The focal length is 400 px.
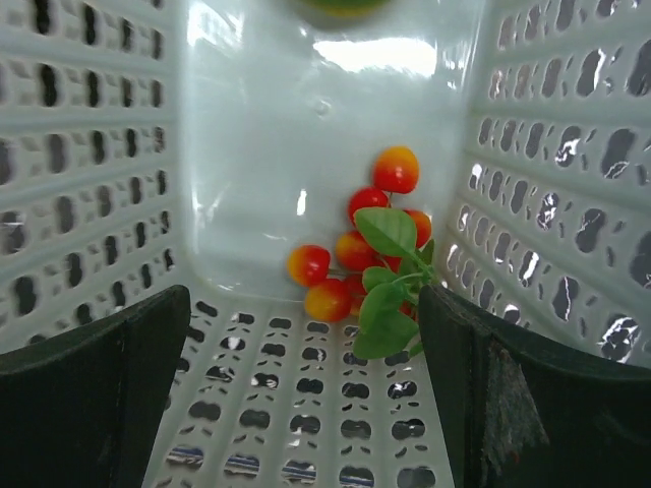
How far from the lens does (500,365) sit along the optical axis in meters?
0.086

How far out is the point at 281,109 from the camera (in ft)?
0.720

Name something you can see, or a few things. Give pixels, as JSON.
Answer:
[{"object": "teal perforated plastic basket", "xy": [92, 153]}]

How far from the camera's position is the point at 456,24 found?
201mm

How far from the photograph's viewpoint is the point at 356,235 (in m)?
0.225

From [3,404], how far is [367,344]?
0.142m

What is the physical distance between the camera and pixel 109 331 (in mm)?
93

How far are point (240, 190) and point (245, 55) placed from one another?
7.4 centimetres

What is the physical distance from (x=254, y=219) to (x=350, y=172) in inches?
2.52

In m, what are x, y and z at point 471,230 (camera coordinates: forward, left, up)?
(0.208, -0.076, 0.009)

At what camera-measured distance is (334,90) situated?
213 mm

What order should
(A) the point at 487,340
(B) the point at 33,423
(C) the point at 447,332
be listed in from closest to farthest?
(B) the point at 33,423
(A) the point at 487,340
(C) the point at 447,332

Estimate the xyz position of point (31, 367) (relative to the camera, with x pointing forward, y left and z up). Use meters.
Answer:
(0.071, 0.053, -0.022)

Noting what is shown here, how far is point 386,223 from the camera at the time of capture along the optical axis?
0.190m

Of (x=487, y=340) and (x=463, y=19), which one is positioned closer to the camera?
(x=487, y=340)

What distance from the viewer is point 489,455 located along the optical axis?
9.1 cm

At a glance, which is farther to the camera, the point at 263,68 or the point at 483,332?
the point at 263,68

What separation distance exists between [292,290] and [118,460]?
168 mm
